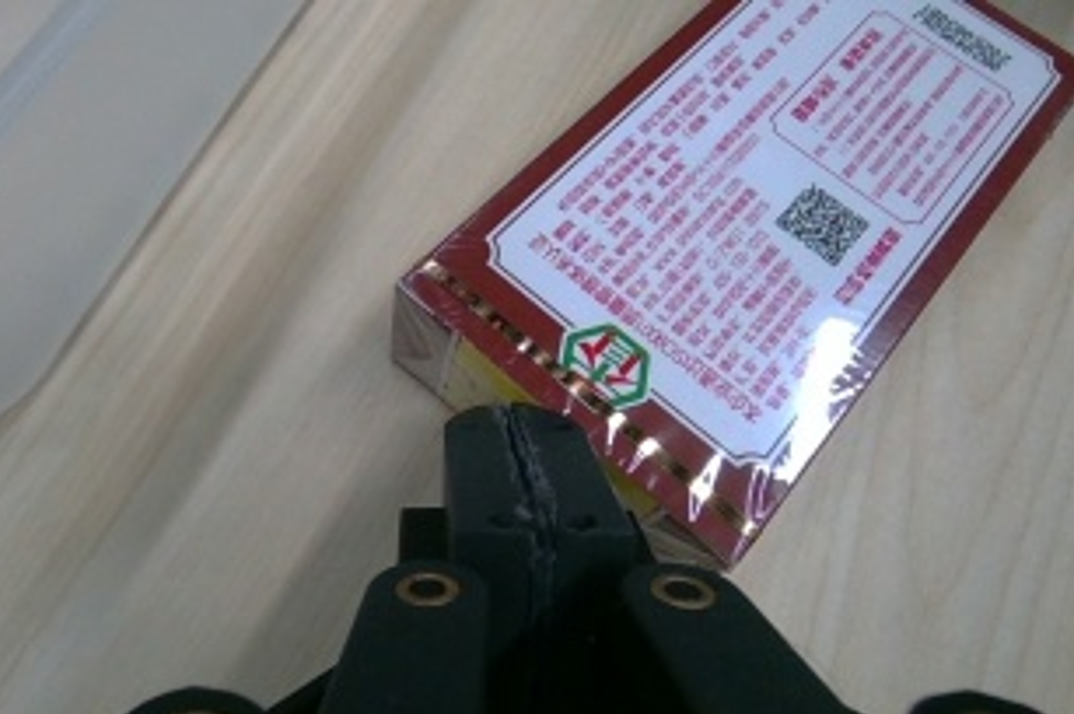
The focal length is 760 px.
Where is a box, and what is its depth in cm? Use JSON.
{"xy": [680, 288], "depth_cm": 10.9}
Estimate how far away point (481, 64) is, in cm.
15.2
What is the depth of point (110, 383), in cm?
12.2
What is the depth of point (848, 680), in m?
0.12
